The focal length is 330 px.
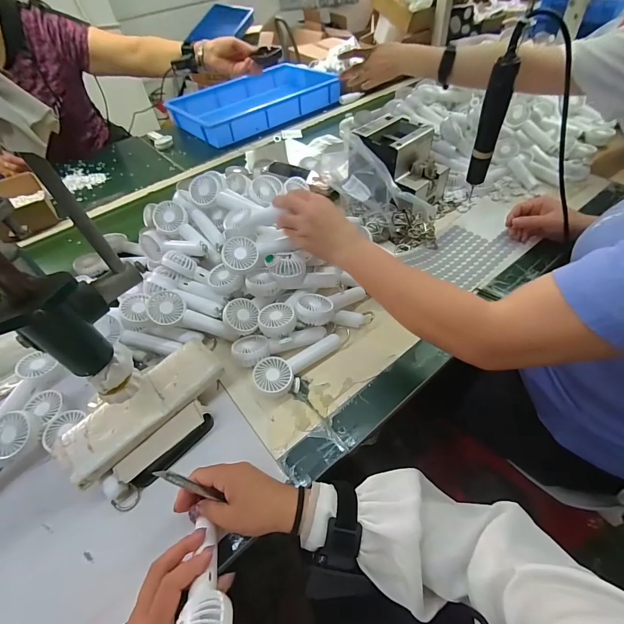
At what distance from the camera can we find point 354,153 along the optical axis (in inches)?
27.37

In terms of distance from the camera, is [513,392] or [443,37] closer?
[513,392]

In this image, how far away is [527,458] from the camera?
58.7 cm

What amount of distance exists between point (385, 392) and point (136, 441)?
1.110 ft

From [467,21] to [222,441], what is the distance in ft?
6.346

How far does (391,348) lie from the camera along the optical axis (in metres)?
0.520

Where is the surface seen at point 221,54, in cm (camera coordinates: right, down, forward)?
(-23.5, -67.2, 86.4)

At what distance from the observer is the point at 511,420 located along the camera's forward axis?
58.2 cm

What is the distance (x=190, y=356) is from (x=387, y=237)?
1.464 feet

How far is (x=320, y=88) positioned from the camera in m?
1.151

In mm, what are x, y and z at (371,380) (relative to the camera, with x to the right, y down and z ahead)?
(88, 102, 493)

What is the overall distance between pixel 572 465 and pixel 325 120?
116.9 centimetres

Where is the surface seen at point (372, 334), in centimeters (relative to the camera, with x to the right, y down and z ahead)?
(9.9, 3.7, 54.2)

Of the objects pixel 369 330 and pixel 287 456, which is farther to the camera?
pixel 369 330

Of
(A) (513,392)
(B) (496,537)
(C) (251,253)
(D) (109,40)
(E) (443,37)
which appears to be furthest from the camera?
(E) (443,37)

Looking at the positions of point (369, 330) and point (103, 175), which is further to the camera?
point (103, 175)

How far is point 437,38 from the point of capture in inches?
50.27

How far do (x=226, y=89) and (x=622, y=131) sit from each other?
49.81 inches

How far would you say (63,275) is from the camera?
295 millimetres

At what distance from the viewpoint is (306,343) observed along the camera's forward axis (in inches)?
20.58

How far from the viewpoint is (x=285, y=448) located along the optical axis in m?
0.440

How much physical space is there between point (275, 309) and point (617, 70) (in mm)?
770

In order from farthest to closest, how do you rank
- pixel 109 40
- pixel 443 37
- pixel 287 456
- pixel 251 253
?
pixel 443 37
pixel 109 40
pixel 251 253
pixel 287 456
